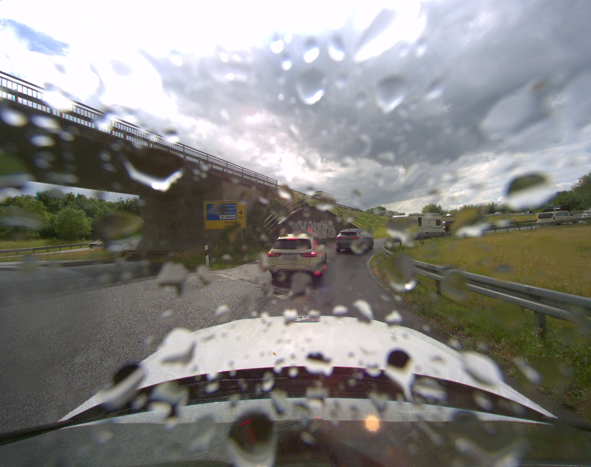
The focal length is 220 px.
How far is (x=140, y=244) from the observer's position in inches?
869

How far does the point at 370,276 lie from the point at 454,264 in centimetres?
477

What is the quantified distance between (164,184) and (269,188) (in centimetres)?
1096

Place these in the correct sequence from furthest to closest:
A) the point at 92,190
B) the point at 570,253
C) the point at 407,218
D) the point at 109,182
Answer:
the point at 407,218
the point at 92,190
the point at 109,182
the point at 570,253

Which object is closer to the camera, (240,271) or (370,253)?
(240,271)

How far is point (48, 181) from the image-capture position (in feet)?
49.4

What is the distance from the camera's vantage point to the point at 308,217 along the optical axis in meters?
22.0

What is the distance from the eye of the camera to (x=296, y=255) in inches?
273

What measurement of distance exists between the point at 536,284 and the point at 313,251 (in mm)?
5810

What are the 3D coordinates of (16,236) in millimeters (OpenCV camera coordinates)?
(-51940, 823, 40628)

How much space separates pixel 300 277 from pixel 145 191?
18982 mm

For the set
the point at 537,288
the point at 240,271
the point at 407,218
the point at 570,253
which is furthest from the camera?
the point at 407,218

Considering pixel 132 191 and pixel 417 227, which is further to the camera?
pixel 417 227

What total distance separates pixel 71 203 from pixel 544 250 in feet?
314

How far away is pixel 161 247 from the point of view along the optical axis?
20.2 meters

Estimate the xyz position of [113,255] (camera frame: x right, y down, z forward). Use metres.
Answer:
(-17.47, 2.14, 20.78)

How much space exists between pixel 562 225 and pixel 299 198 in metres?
31.9

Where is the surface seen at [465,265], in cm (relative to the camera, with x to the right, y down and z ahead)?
(678, 135, 902)

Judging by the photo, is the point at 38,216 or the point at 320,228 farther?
the point at 38,216

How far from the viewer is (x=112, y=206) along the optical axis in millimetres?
71637

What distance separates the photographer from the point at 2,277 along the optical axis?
29.5ft

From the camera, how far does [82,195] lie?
72.6 metres

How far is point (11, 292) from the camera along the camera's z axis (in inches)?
243
